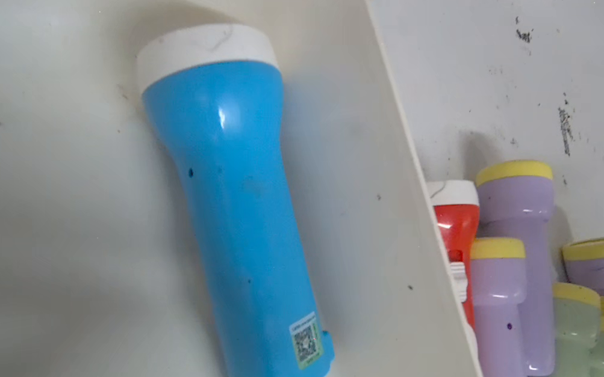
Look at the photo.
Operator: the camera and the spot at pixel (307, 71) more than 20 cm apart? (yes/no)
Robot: no
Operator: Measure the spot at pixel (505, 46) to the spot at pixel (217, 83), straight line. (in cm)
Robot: 31.3 cm
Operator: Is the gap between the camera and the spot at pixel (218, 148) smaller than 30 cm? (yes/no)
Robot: yes
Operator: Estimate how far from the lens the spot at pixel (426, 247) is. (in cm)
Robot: 12.1 cm
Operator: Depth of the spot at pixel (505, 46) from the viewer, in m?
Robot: 0.356 m
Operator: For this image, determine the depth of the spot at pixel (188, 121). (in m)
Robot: 0.129 m
